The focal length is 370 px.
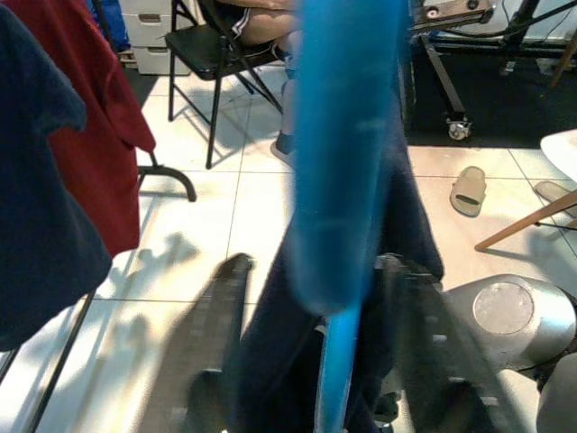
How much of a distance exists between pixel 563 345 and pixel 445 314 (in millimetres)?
308

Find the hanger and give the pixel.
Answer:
(338, 180)

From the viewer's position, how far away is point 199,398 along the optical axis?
64 mm

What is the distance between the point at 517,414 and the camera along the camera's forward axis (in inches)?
2.37

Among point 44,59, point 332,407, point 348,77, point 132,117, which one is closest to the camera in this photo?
point 348,77

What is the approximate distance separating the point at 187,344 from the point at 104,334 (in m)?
1.07

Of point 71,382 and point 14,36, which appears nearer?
point 14,36

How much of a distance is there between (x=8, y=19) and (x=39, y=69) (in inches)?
2.23

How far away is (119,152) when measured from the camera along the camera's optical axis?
740 millimetres

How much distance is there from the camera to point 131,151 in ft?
2.51

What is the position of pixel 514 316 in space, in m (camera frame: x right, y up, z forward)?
(0.189, -0.084, 0.314)

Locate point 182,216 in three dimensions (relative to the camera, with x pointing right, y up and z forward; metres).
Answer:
(-0.388, 0.007, 1.289)

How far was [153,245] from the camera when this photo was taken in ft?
3.92

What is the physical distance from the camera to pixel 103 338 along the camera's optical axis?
97.4 centimetres

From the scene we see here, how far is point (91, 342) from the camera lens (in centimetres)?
96.6

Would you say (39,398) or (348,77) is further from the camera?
(39,398)

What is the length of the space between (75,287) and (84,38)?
0.41 meters

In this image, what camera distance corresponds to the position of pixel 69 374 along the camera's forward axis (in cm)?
90.7
